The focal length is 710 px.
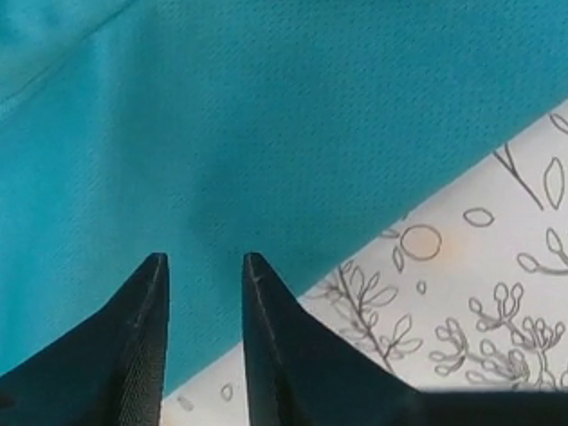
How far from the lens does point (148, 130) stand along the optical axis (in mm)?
154

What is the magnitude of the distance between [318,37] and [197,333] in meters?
0.080

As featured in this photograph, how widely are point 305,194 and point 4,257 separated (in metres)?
0.079

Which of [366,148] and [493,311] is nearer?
[366,148]

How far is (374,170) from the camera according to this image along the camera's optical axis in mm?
155

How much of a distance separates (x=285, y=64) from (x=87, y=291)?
3.01 inches

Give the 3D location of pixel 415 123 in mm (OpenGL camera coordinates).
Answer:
(27, 19, -149)

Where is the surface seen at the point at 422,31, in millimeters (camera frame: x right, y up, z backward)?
(27, 35, -140)

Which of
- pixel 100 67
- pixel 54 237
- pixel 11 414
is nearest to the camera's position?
pixel 11 414

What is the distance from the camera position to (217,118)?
0.152 meters

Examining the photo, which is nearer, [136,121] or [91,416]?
[91,416]

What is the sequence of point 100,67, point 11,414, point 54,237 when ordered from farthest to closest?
point 54,237, point 100,67, point 11,414

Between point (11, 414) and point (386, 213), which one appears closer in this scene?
point (11, 414)

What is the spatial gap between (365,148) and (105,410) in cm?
9.4

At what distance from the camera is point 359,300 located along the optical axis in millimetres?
175

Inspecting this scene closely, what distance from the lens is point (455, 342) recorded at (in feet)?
0.581

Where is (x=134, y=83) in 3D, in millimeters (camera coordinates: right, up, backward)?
(-32, 27, -148)

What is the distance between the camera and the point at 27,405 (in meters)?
0.070

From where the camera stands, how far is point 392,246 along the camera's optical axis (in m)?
0.168

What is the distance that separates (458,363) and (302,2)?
3.79 inches

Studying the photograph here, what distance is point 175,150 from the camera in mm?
157

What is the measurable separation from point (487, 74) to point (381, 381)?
81 millimetres

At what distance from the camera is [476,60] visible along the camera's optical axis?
142 millimetres
